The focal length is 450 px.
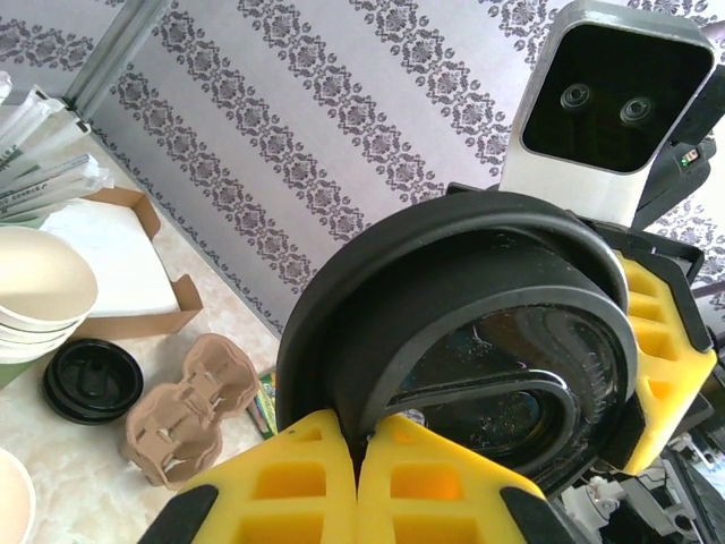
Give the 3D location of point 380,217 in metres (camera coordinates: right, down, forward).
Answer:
(0.042, -0.099, 0.754)

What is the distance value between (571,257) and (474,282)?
3.0 cm

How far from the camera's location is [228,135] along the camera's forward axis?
76.5cm

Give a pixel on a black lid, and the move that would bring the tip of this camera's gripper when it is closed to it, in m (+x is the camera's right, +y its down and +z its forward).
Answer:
[477,340], offset (0.023, -0.022, -0.009)

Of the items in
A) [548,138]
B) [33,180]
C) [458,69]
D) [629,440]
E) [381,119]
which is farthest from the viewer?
[381,119]

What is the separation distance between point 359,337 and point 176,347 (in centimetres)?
56.9

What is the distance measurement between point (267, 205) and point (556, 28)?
69.6 cm

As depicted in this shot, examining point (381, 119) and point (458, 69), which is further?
point (381, 119)

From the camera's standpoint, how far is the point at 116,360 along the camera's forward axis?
47.8 cm

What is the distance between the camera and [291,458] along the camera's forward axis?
0.072 metres

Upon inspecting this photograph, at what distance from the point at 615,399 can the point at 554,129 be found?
0.089 meters

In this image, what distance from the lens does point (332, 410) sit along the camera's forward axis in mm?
88

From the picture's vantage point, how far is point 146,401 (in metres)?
0.453

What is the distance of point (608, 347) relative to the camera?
0.093 meters

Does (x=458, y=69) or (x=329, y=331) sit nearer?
(x=329, y=331)

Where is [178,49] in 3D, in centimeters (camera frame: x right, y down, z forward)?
(-29.4, -37.6, 73.4)

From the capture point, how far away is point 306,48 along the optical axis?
69.1cm

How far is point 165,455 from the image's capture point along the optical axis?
485mm
